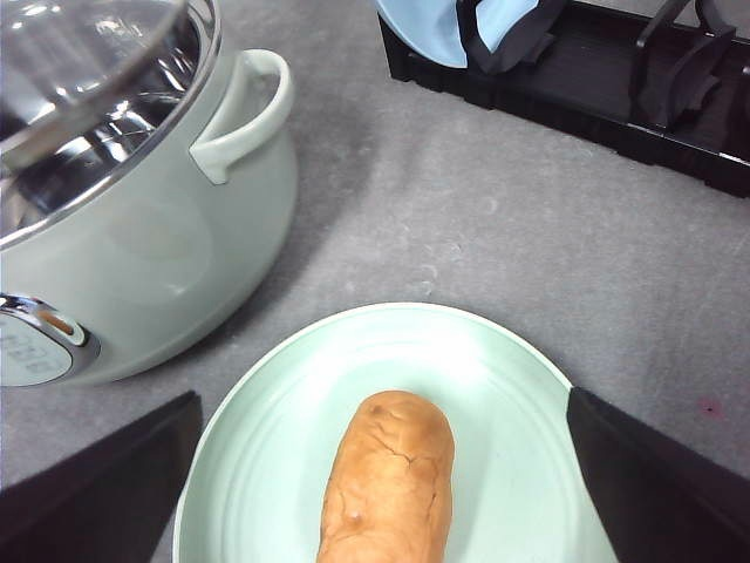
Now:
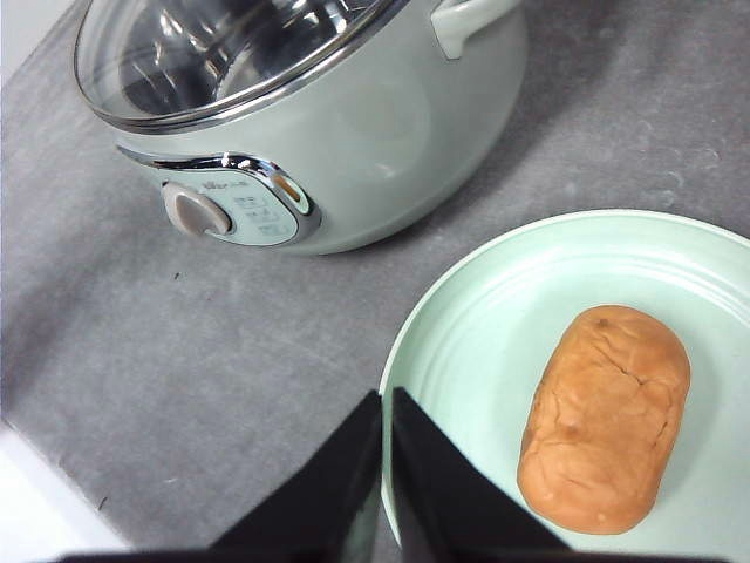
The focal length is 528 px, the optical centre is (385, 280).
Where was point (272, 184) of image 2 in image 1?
[36, 320]
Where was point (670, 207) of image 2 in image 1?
[429, 295]
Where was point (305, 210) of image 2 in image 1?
[79, 341]
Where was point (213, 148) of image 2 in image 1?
out of view
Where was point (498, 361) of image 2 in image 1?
[299, 462]
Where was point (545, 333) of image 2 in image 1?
[340, 425]
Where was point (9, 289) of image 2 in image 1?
out of view
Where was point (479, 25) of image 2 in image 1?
[235, 157]
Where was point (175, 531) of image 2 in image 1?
out of view
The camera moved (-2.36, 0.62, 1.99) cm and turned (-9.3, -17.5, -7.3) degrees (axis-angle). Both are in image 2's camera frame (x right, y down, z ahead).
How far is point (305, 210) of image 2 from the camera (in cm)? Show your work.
Same point in image 1: (79, 341)
Lens distortion: small
With the camera's turn undone = (79, 341) rotated by (9.3, 17.5, 7.3) degrees = (268, 227)
Disparity in x = 268 − 305 = -37 px
Pixels from centre = 268 − 385 = -117 px
Depth = (focal length × move right − pixels from centre × move ahead) ÷ disparity = (528 × (-2.36) − (-117) × 1.99) ÷ (-37) = (-1246.08 − (-232.83)) ÷ (-37) = -1013.25 ÷ (-37) = 27.4 cm
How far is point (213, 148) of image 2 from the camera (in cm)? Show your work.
Same point in image 1: out of view, so can't triangulate
Depth ≈ 24.0 cm
